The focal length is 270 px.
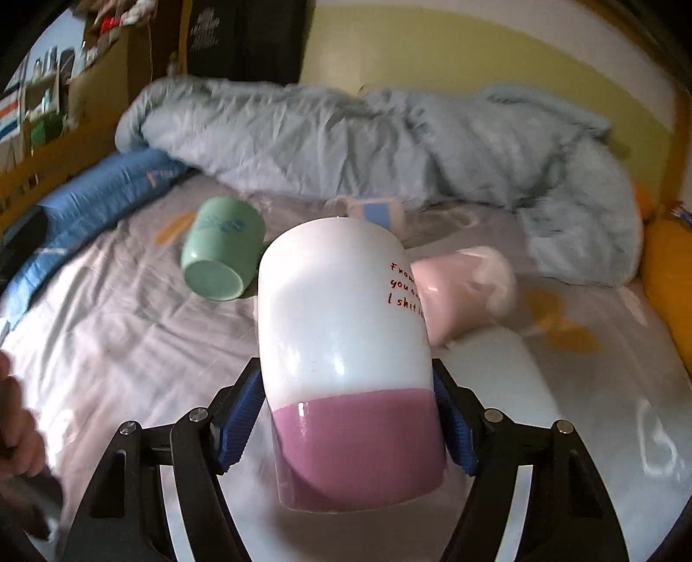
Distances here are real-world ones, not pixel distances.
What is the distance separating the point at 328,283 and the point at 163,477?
0.198 meters

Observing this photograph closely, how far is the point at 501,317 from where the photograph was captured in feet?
0.743

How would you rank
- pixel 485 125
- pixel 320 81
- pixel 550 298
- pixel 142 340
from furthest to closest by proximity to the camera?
pixel 320 81
pixel 485 125
pixel 550 298
pixel 142 340

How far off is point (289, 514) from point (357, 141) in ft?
1.717

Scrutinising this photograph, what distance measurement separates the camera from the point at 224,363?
217 millimetres

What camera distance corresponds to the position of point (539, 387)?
0.434 ft

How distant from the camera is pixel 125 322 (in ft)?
0.729

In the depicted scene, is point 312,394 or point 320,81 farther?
point 320,81

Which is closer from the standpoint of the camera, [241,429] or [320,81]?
[241,429]

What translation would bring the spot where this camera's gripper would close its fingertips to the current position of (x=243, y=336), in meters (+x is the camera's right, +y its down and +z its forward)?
(-0.101, 0.007, 0.113)

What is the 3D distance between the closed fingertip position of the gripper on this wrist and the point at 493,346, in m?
0.111

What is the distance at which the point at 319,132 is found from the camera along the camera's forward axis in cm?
41.6

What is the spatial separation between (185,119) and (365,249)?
59.7 cm

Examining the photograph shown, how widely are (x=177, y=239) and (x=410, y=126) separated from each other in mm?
483

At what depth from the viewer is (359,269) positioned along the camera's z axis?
0.095 metres

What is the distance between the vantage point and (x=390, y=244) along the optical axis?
110 mm

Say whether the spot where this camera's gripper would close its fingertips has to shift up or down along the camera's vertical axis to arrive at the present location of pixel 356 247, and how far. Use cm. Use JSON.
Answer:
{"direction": "up", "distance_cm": 5.3}

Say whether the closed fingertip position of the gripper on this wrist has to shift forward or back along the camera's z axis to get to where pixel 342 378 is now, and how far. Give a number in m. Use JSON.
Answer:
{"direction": "back", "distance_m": 0.050}

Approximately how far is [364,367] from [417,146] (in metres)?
0.482

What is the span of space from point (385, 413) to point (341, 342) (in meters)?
0.026

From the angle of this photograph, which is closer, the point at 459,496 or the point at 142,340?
the point at 459,496

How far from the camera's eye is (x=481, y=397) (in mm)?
142

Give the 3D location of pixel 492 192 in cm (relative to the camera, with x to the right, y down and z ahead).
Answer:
(30.7, -20.8, 46.9)

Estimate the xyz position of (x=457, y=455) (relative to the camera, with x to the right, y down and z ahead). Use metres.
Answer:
(0.036, 0.053, 0.068)

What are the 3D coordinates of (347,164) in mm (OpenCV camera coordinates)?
(4, -224, 430)

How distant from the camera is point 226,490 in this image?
134mm

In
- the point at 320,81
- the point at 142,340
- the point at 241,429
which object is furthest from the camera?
the point at 320,81
